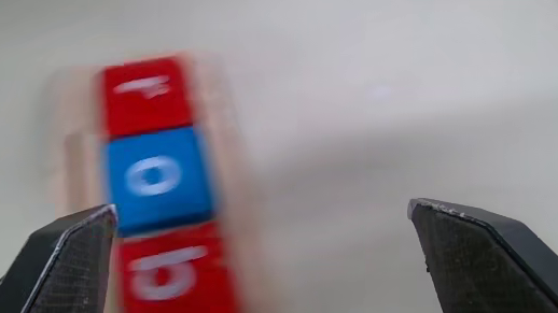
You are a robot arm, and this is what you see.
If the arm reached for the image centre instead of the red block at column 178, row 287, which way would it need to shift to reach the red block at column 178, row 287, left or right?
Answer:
left
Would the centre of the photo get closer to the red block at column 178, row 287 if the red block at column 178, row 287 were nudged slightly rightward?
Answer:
yes
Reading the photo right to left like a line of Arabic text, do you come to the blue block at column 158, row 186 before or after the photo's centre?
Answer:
after
